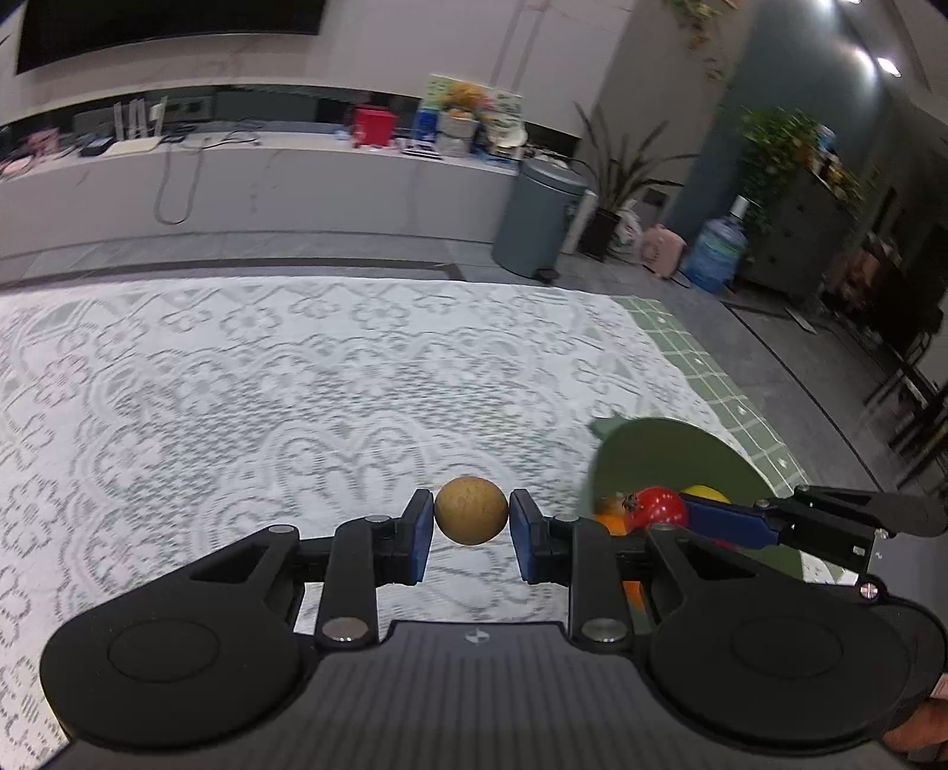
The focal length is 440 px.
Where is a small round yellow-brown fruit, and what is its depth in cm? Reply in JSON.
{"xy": [468, 503], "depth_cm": 14.8}
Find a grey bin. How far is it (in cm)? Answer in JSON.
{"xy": [544, 199], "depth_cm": 138.4}
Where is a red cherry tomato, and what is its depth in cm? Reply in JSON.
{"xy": [656, 503], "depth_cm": 18.3}
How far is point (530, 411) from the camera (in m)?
0.414
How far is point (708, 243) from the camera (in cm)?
208.5
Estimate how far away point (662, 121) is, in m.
1.734
